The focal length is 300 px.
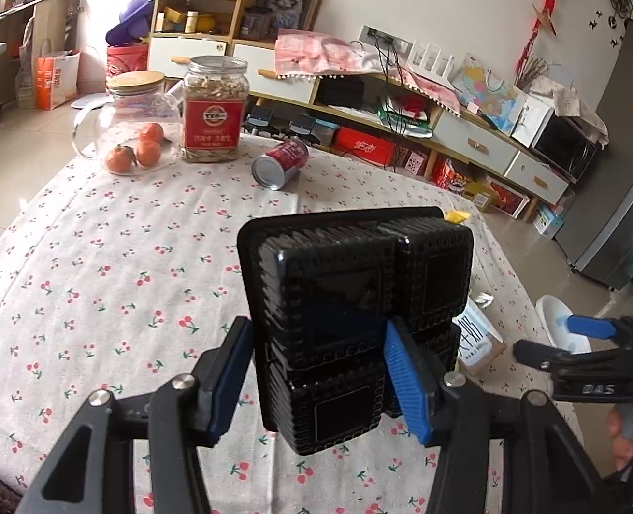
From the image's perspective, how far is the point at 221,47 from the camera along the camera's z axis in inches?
36.80

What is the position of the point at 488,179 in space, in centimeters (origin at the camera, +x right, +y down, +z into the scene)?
(91.7, -40.8, 135.9)

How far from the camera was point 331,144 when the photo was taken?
1.302 m

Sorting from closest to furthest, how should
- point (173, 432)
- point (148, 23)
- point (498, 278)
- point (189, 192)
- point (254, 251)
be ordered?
point (173, 432), point (254, 251), point (189, 192), point (498, 278), point (148, 23)

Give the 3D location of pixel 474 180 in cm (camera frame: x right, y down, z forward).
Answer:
(87.5, -41.6, 144.1)

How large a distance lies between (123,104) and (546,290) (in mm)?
1551

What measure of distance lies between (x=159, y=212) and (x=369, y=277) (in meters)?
0.295

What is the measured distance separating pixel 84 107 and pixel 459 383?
1837mm

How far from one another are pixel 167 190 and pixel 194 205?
50 millimetres

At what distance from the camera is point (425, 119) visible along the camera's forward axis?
1169 mm

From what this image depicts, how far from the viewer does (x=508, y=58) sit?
104.8 cm

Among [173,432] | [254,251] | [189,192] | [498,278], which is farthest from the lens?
[498,278]

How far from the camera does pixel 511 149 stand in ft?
3.837

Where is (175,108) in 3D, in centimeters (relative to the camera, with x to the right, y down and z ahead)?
(-20.0, -20.9, 35.0)

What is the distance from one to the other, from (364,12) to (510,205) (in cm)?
130.1

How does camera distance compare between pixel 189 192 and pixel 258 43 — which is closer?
pixel 189 192

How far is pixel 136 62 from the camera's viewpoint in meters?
0.959

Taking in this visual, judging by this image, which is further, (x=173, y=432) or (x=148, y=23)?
(x=148, y=23)

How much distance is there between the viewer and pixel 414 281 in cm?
11.1

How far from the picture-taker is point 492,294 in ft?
1.234

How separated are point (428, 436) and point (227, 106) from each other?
16.21 inches

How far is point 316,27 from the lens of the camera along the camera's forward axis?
3.633ft

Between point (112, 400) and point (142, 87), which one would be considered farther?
point (142, 87)
